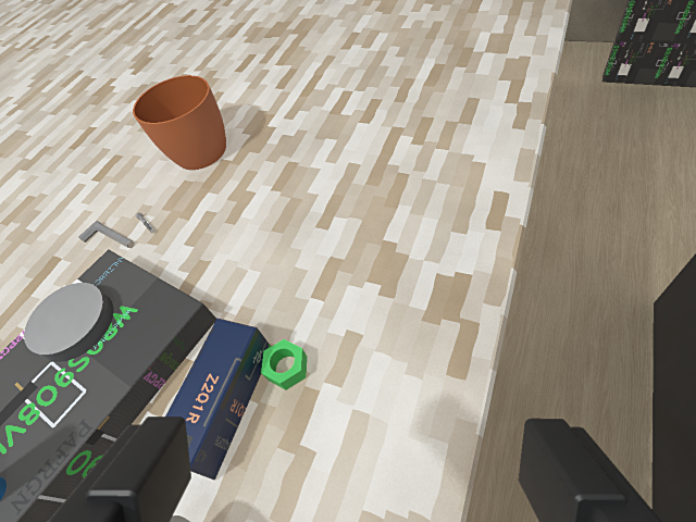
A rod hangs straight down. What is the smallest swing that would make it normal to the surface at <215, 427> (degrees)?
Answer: 89
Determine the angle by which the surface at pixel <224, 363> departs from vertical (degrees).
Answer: 90
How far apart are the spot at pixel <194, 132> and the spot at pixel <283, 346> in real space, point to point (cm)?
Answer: 16.4
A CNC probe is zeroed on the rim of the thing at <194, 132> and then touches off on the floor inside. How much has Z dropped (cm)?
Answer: 4.4
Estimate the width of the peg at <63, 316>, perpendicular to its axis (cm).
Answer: 4.1
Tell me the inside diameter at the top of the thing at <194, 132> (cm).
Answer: 5.1
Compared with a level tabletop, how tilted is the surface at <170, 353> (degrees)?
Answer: 90
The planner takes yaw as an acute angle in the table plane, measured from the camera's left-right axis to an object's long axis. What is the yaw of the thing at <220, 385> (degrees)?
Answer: 72
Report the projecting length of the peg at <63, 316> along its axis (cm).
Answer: 0.9
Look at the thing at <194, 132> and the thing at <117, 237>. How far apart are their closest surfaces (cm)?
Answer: 6.3
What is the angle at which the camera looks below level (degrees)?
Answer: 54
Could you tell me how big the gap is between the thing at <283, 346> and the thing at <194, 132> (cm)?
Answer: 16.0
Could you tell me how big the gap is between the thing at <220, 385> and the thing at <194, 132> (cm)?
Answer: 14.1
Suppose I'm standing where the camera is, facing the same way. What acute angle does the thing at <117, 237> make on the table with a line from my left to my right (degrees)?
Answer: 32
